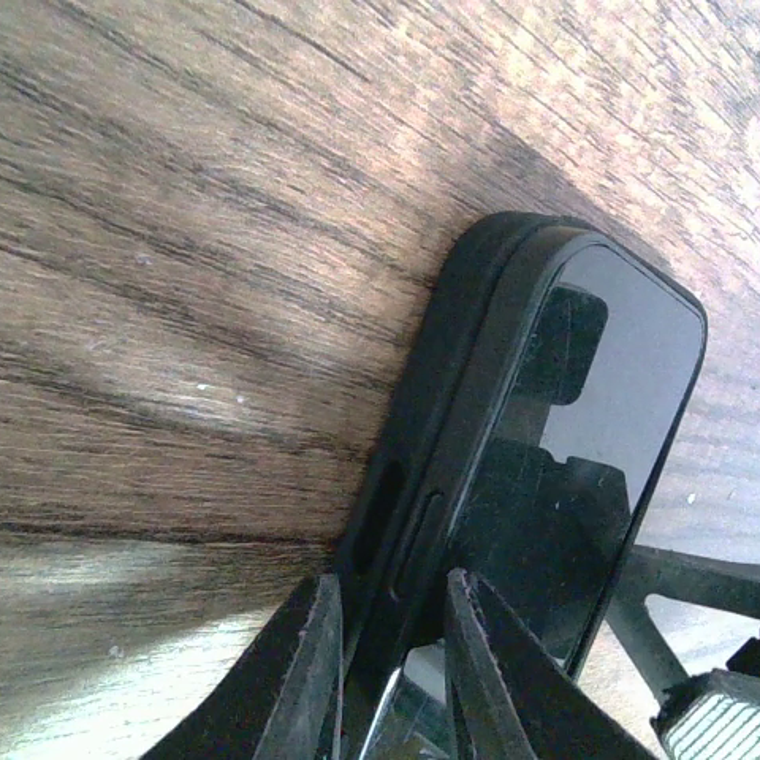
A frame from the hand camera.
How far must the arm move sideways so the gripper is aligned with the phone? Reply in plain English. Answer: Just about 2cm right.
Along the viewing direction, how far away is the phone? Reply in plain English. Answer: Its depth is about 9cm.
